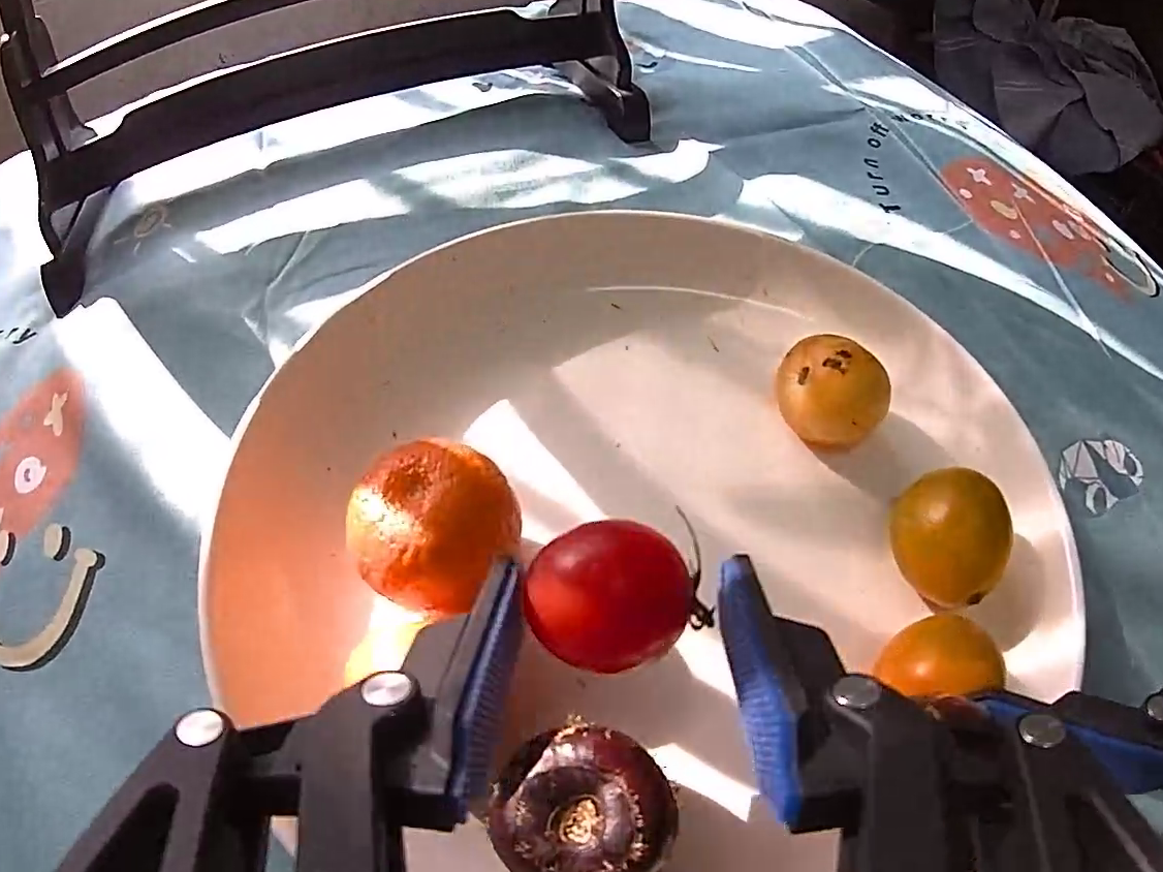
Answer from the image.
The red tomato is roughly 3.2 cm across.
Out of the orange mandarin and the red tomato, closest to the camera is the red tomato.
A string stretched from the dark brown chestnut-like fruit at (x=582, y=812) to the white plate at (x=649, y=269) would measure 19.0 cm.
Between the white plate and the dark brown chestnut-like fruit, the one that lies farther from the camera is the white plate.
